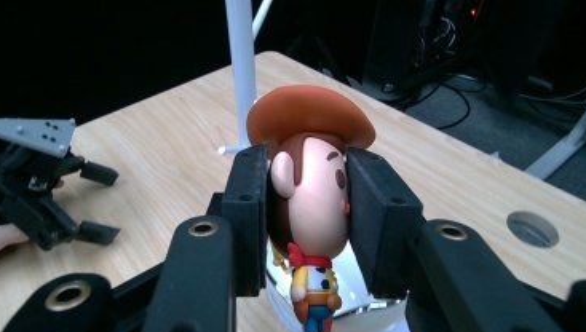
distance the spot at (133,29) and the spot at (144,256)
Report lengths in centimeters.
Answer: 85.3 cm
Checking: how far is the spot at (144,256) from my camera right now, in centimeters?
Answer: 36.1 cm
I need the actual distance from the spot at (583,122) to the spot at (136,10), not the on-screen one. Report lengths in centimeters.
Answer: 160.8 cm
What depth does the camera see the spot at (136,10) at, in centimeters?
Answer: 96.9 cm
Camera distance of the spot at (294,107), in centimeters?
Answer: 10.3 cm
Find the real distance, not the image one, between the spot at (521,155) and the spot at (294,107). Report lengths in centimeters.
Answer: 159.7 cm
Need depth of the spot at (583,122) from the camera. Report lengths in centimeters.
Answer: 134.1 cm
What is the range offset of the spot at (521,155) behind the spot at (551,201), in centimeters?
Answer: 100.0 cm
